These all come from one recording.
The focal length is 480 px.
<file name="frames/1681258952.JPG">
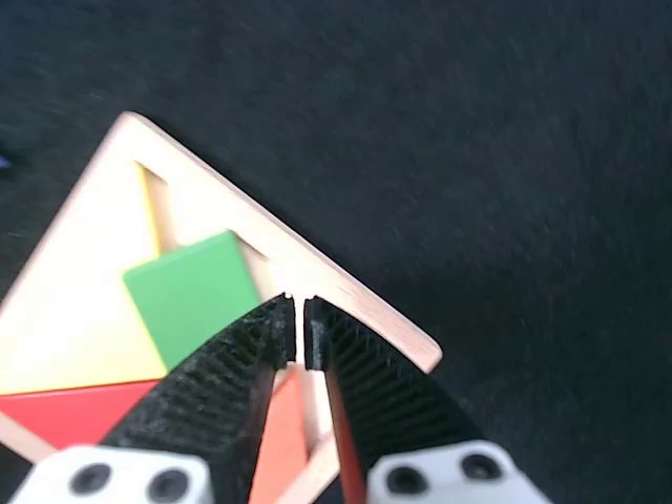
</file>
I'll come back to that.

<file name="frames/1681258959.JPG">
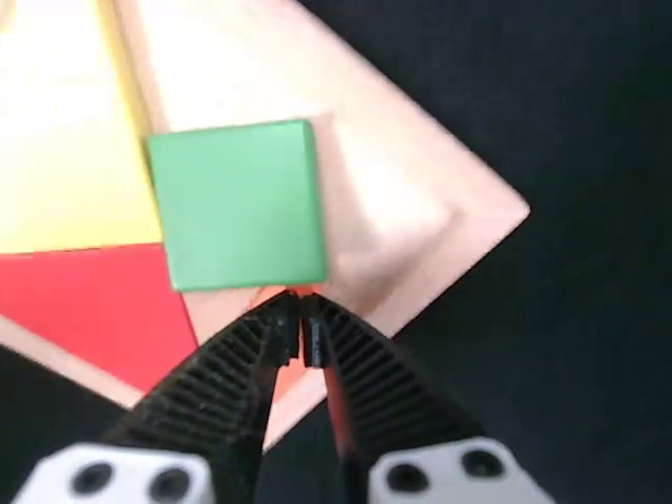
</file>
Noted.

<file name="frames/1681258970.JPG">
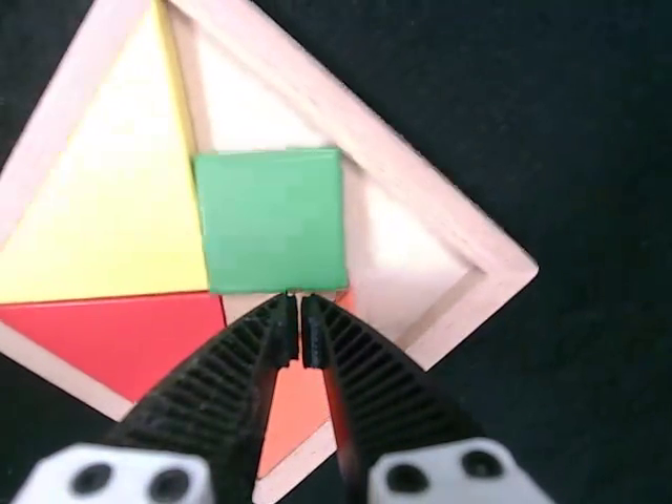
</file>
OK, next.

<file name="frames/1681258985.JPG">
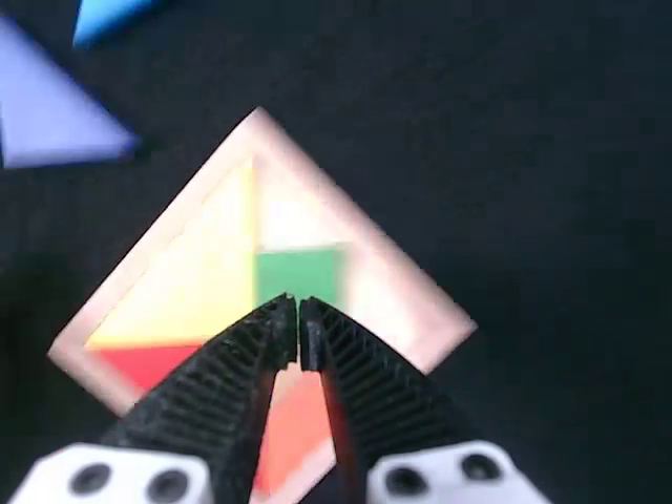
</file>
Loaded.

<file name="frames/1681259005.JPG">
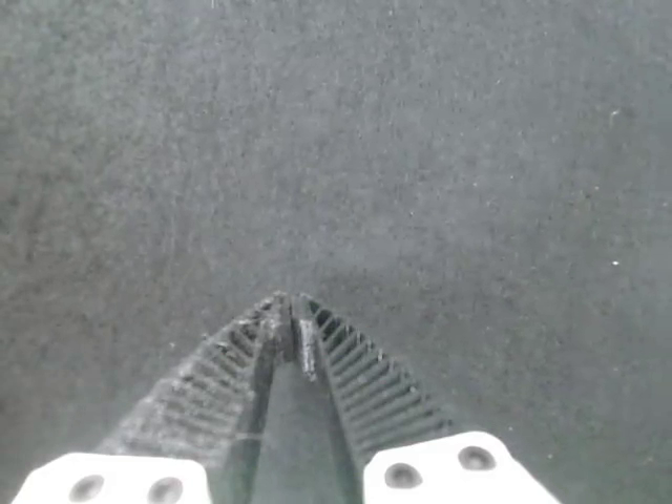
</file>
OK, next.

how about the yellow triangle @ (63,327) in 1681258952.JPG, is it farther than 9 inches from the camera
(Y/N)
N
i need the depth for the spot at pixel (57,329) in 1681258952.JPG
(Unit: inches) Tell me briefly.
Close to 6.3 inches.
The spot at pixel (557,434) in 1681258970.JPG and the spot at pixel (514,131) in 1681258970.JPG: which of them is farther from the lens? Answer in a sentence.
The spot at pixel (557,434) in 1681258970.JPG sits farther back.
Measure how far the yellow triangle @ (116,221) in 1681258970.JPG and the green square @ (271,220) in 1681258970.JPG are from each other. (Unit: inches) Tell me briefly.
About 1.6 inches apart.
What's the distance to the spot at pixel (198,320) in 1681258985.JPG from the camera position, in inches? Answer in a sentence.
That's 7.5 inches.
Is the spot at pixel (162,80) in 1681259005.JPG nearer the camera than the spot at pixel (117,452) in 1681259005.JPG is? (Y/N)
N
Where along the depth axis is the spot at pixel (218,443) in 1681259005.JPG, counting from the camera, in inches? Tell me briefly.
Maybe 3.1 inches.
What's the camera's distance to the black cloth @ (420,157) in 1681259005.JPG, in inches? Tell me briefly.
Approximately 5.6 inches.
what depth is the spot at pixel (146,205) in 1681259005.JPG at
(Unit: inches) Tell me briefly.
About 5.4 inches.
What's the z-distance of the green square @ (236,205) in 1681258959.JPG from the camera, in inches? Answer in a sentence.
It's about 4.6 inches away.
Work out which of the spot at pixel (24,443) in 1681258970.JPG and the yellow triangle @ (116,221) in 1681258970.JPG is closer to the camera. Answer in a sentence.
I'd say the yellow triangle @ (116,221) in 1681258970.JPG.
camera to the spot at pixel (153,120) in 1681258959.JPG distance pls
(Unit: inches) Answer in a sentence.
The depth is 4.5 inches.
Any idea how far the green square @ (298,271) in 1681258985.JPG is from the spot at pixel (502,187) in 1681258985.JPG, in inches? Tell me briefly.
Around 3.4 inches.
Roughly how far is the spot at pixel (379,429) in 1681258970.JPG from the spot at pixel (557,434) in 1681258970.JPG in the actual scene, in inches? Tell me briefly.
approx 4.0 inches
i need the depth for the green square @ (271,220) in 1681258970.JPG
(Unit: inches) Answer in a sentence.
The camera is 4.9 inches from the green square @ (271,220) in 1681258970.JPG.
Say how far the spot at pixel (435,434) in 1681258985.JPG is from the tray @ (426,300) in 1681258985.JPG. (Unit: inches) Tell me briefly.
About 4.4 inches apart.
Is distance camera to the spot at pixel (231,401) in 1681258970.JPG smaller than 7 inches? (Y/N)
Y
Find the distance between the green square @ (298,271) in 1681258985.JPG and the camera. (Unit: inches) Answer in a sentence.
It's roughly 7.5 inches from the lens.
